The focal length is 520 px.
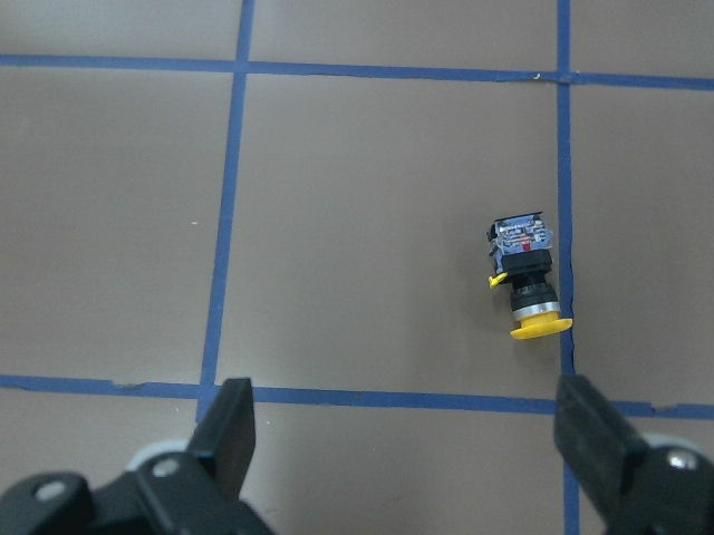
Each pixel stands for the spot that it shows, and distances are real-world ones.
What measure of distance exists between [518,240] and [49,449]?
0.334 m

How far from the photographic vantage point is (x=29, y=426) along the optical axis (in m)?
0.342

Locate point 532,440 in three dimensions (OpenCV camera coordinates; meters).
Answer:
(0.108, 0.114, 0.338)

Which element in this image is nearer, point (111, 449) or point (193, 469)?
point (193, 469)

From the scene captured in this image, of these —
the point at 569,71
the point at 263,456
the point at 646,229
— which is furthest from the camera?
the point at 569,71

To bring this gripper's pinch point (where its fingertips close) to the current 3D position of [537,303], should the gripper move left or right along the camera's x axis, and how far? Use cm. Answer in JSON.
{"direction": "right", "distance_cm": 9.6}

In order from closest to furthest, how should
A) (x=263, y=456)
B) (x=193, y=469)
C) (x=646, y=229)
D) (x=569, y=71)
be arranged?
(x=193, y=469) < (x=263, y=456) < (x=646, y=229) < (x=569, y=71)

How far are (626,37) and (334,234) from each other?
0.882 ft

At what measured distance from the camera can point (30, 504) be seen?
0.296 feet

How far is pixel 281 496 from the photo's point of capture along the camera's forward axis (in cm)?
33.2

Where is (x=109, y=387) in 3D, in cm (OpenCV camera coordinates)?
(-17.0, 8.1, 34.6)

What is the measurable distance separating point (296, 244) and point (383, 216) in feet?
0.211

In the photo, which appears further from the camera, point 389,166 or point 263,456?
point 389,166

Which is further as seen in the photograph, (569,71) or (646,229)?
(569,71)

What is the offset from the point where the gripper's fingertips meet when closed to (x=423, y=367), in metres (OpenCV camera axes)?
(0.027, 0.029, 0.189)

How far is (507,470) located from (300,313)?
16.9 cm

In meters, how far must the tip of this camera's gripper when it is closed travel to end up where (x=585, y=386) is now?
0.052

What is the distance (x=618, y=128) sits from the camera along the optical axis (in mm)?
381

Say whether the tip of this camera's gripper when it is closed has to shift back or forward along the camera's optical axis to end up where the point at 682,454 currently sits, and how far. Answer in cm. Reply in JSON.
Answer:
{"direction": "back", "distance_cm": 5.7}

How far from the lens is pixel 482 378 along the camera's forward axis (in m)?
0.347

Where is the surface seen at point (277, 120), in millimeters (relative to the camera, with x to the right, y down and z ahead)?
(-65, -107, 383)

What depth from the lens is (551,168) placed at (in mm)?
375

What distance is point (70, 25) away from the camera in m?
0.398

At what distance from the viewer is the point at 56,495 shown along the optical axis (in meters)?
0.092

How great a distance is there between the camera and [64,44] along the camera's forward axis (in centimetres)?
39.6

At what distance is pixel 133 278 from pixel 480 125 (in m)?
0.270

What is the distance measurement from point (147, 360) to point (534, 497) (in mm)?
268
